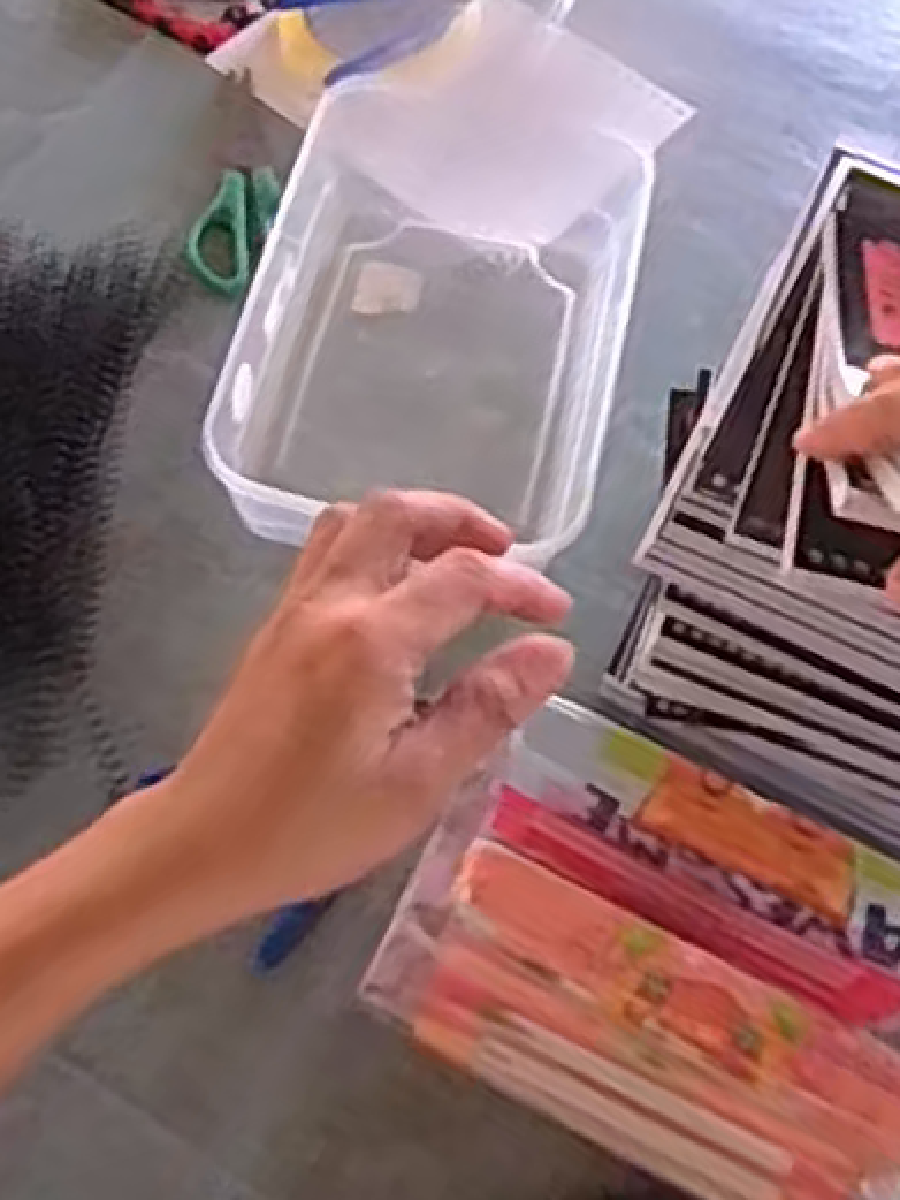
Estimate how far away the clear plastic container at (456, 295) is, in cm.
66.9
